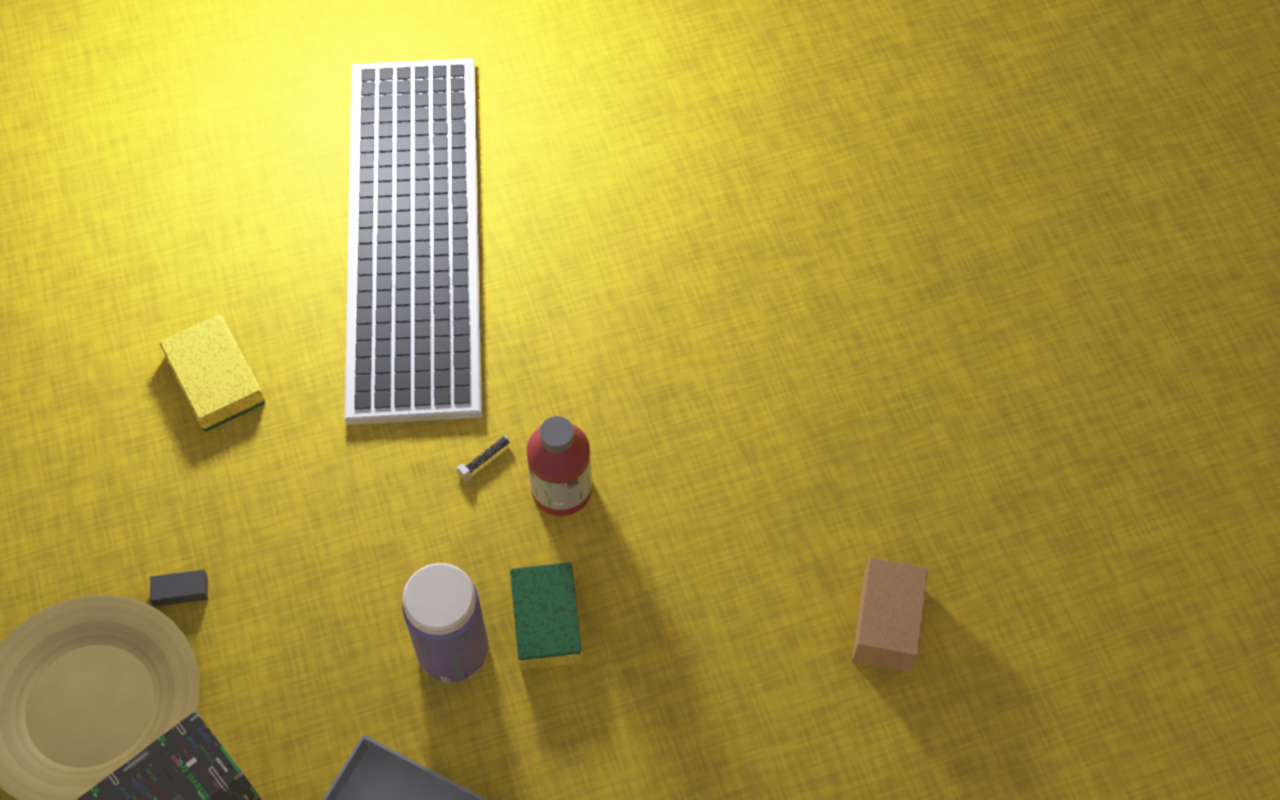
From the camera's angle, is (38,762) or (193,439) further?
(193,439)

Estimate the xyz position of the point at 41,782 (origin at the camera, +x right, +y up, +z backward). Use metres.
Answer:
(-0.511, -0.327, -1.458)

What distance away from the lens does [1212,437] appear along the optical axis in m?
1.632

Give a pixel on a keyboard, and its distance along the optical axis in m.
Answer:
(413, 245), 1.721 m

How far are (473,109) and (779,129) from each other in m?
0.325

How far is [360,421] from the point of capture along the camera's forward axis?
1632 mm

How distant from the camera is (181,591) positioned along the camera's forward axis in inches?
60.54

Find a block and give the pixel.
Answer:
(178, 588)

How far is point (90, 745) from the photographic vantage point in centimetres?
148.2

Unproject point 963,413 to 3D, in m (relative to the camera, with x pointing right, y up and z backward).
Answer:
(0.312, -0.013, -1.645)

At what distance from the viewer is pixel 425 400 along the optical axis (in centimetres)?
163.2

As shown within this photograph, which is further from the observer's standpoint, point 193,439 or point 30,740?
point 193,439

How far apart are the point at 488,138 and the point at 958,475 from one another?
1.996 feet

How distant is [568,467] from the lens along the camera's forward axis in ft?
4.981

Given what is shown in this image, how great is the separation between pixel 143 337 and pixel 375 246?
24.5 centimetres

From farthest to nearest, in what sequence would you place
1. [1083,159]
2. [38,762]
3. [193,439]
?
[1083,159] → [193,439] → [38,762]

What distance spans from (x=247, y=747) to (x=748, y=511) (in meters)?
0.498

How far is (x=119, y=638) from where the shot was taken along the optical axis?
5.006 feet

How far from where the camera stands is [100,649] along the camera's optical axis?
5.000 feet
